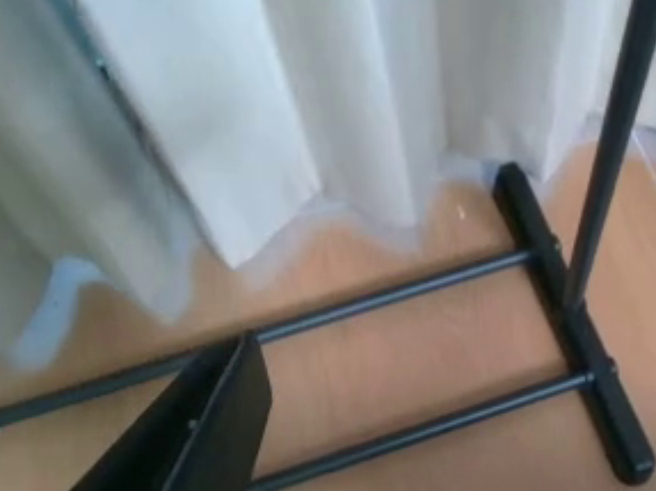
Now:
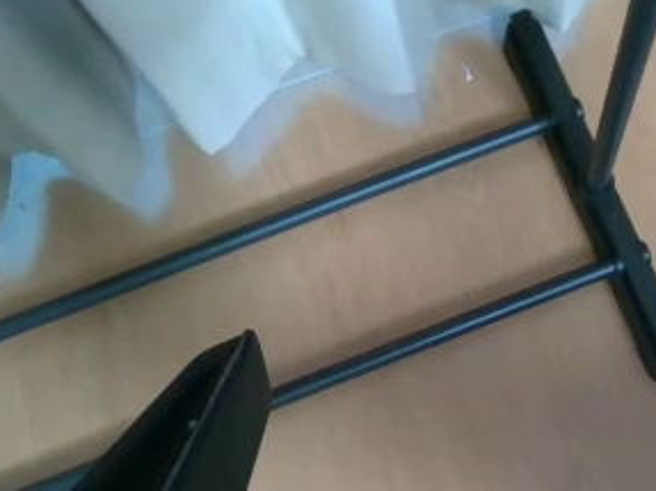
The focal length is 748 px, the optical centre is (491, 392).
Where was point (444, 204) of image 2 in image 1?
[435, 320]
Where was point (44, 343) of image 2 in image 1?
[59, 426]
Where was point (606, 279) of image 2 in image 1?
[578, 389]
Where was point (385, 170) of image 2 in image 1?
[384, 289]
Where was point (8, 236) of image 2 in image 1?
[38, 329]
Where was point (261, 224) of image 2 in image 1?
[271, 329]
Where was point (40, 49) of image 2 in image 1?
[103, 168]
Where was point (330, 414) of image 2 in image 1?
out of view
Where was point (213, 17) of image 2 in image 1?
[250, 152]
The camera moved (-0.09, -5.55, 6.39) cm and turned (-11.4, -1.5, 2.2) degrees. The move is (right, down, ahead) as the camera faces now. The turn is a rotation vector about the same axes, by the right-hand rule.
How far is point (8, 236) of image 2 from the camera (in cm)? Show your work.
Match in image 1: (38, 329)
Lens distortion: too large to triangulate
Estimated depth ≈ 75.2 cm
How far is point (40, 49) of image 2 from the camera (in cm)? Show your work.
Match in image 1: (103, 168)
Lens distortion: too large to triangulate
Estimated depth ≈ 54.9 cm
